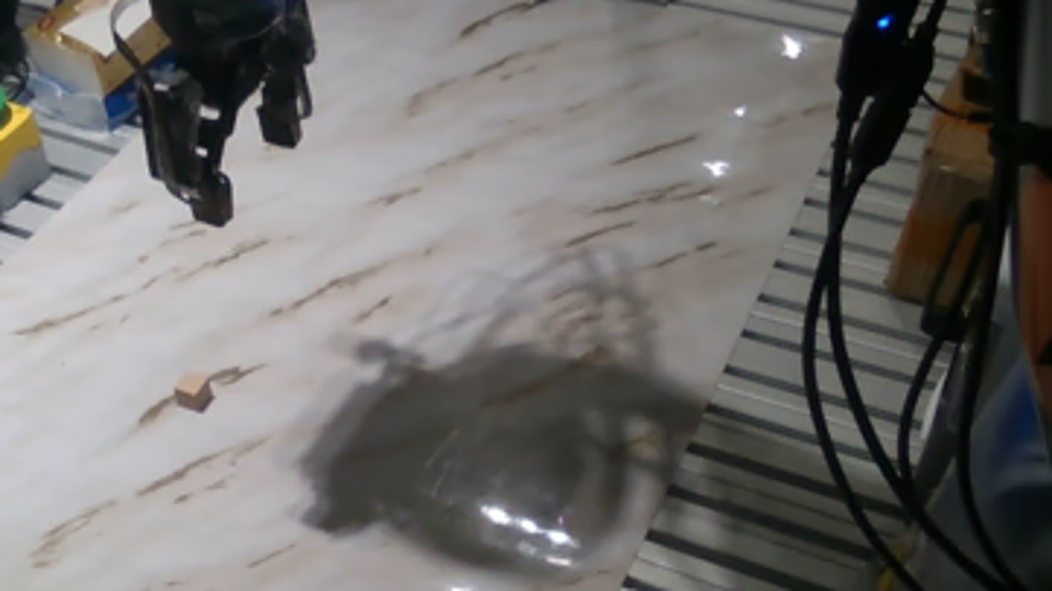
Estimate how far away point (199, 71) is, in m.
0.748
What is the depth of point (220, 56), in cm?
75.7
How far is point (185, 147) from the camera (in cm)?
75.1
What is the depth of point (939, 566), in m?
0.703
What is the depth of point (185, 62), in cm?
75.0
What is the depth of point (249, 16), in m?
0.731
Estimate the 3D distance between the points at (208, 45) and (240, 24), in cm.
2.1
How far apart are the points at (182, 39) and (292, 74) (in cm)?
10.8
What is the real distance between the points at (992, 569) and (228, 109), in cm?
48.4
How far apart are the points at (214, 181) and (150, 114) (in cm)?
6.1
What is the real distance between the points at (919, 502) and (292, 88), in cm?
44.7
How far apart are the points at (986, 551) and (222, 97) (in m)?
0.482
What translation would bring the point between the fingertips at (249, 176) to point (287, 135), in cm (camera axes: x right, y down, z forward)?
2.2, -3.1, 2.0
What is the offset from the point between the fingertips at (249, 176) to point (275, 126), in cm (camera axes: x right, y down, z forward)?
1.4, -3.6, 1.9
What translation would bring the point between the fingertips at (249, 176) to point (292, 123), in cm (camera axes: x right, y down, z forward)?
2.7, -3.6, 1.0
